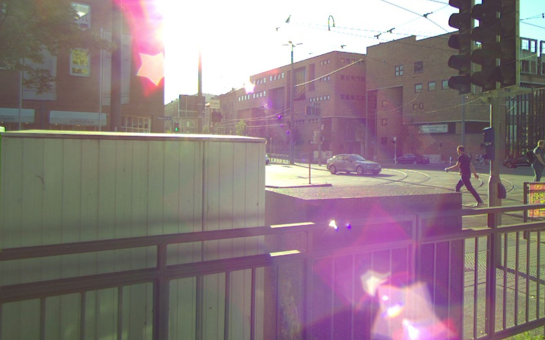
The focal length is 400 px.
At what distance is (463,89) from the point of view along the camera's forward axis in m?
5.04

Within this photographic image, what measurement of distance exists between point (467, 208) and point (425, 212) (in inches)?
56.1

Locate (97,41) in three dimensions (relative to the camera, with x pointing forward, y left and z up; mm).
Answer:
(12838, 5541, 3930)

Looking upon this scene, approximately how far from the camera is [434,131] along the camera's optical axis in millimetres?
64162

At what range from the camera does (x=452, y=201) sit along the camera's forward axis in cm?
1197

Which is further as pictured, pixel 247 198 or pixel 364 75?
pixel 364 75

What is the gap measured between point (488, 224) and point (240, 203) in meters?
6.36

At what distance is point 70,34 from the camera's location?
1293 centimetres

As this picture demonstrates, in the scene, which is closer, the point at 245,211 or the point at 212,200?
the point at 245,211

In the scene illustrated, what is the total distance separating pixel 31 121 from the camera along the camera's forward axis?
24.9 meters

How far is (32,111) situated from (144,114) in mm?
7143

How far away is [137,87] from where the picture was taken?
89.1ft

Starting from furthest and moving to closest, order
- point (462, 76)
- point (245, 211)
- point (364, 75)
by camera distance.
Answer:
1. point (364, 75)
2. point (245, 211)
3. point (462, 76)

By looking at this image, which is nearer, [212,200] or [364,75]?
[212,200]

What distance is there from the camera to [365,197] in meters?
12.8

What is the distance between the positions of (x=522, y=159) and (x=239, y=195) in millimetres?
11116

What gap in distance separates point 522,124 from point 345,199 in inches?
2498

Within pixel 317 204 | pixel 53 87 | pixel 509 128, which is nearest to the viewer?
pixel 317 204

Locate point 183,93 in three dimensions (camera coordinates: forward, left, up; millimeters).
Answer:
(32473, 7127, 5969)

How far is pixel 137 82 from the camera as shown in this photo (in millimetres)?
27179

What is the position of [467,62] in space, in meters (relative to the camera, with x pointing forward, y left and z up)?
(4.97, -2.53, 1.33)

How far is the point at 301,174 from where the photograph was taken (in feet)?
83.1

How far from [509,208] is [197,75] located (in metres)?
26.6
